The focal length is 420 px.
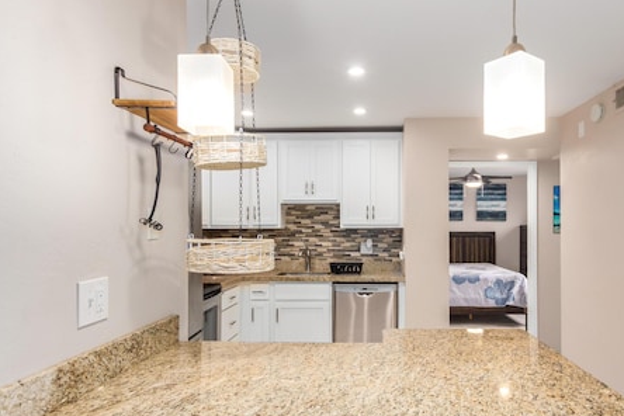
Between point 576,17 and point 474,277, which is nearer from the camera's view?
point 576,17

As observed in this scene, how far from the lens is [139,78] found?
4.85ft

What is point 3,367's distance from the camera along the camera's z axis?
3.08 ft

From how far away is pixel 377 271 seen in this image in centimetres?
447

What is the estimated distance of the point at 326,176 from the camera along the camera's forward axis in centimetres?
443

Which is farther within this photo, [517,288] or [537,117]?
[517,288]

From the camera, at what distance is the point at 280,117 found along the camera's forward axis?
13.4 ft

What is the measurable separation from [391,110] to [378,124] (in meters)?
0.54

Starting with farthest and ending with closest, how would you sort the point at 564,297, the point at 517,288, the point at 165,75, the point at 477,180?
the point at 477,180, the point at 517,288, the point at 564,297, the point at 165,75

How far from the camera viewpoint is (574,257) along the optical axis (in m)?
3.40

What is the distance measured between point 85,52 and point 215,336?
221 centimetres

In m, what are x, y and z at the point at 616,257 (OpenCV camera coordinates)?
(2.16, 0.36, 2.75)

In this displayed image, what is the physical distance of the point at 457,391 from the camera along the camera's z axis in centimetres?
103

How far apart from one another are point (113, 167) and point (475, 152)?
366cm

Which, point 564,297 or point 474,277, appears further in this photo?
point 474,277

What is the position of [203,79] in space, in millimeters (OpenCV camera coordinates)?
(-267, -322, 1095)

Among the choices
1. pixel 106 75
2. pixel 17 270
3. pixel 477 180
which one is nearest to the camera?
pixel 17 270

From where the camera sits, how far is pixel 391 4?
190 centimetres

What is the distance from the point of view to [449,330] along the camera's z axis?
5.43 ft

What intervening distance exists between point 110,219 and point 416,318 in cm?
320

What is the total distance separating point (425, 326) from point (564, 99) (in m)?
2.31

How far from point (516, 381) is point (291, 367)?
64cm

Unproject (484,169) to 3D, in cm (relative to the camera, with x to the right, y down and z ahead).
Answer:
(309, -69, 722)
